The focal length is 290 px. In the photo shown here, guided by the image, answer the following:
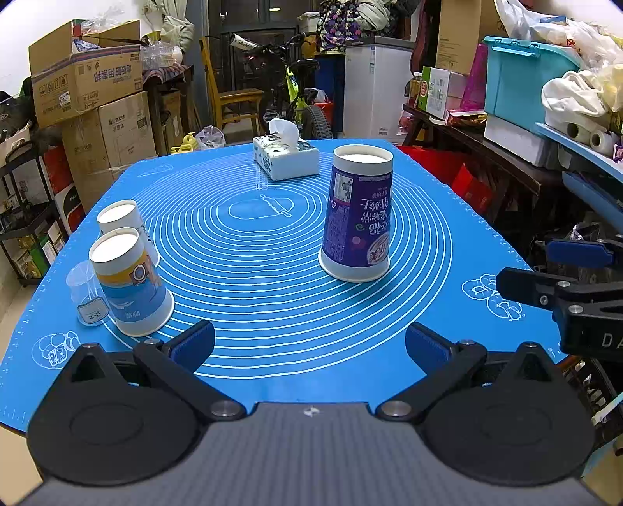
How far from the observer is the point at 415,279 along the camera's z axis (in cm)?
30.2

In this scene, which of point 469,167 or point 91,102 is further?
point 469,167

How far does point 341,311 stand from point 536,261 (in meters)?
0.725

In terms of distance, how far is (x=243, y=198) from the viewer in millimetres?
450

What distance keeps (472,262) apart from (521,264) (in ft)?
0.270

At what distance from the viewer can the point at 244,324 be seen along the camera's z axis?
25.5 cm

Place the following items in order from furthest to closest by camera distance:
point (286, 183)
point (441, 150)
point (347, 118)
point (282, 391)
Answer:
point (347, 118)
point (441, 150)
point (286, 183)
point (282, 391)

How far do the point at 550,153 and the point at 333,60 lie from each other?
1.875m

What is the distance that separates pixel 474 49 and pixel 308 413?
1.215 meters

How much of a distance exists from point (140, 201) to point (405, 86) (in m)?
1.461

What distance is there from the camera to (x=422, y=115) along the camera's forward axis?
1.131m

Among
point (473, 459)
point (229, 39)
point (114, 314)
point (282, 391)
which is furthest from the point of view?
point (229, 39)

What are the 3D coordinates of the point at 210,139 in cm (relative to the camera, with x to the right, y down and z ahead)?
(-68.7, -77.5, 178.2)

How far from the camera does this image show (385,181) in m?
0.248

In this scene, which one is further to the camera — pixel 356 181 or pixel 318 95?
pixel 318 95

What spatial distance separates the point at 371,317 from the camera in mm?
262

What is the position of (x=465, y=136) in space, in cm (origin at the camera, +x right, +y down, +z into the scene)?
(52.6, -40.6, 84.1)

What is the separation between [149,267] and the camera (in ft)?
0.752

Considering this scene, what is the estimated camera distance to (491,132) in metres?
0.766

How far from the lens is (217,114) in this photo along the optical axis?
1.859 metres

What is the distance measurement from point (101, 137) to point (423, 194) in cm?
107.8

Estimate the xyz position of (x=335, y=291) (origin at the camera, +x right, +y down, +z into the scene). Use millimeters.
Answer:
(23, 37, 289)

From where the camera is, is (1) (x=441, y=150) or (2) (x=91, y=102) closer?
(2) (x=91, y=102)
